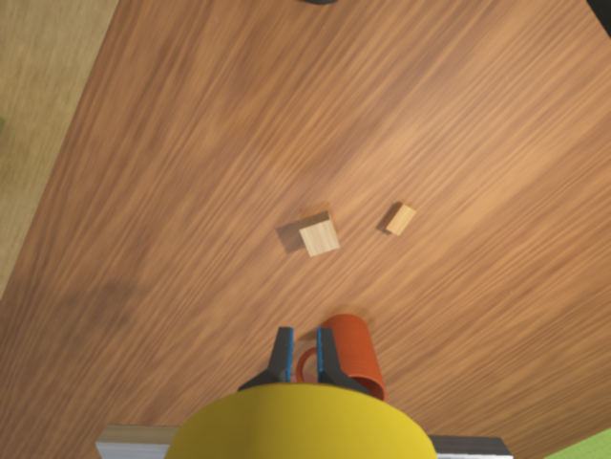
For alignment with pixel [326, 312], the direction of travel is right.
The block at pixel [399, 218] appears at a camera distance of 11.1 in.
The side-to-side move that centers the gripper on the block at pixel [319, 233] is 0.5 in right.
In the wrist view, the vertical jog that puts the tool tip in line with the block at pixel [399, 218] is 0.5 in up.
